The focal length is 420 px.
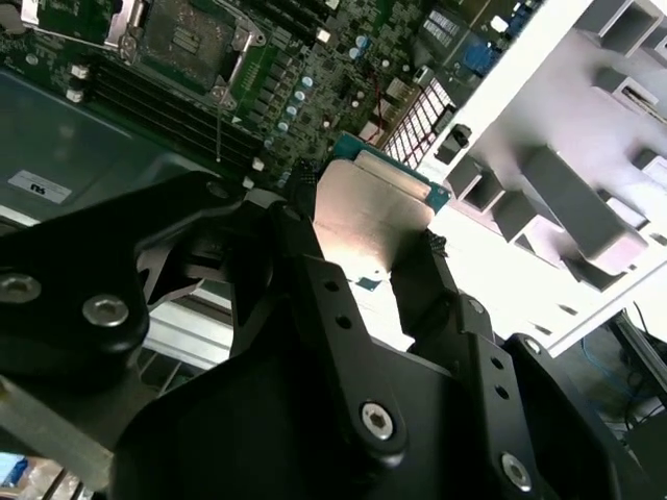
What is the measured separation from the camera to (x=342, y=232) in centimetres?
14.5

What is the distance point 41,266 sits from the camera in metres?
0.065

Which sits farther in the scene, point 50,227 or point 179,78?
point 179,78

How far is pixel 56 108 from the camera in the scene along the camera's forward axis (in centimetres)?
32.0

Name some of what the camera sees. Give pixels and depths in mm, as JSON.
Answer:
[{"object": "cpu", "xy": [370, 207], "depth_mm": 144}]

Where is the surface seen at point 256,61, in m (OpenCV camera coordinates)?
(-0.057, -0.141, 0.313)

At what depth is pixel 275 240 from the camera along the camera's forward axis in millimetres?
101

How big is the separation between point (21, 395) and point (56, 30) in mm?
346

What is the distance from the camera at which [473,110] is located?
7.21 inches

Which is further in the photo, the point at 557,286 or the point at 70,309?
the point at 557,286

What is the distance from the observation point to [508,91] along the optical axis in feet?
0.582

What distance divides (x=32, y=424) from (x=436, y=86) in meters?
0.270

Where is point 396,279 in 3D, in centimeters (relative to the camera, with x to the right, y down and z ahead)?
(2.4, 1.2, 15.2)

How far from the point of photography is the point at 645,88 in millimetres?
330

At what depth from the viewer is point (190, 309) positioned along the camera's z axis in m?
0.501

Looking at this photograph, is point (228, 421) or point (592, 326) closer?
point (228, 421)

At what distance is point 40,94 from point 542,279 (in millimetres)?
508

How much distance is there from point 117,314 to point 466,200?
0.331 metres
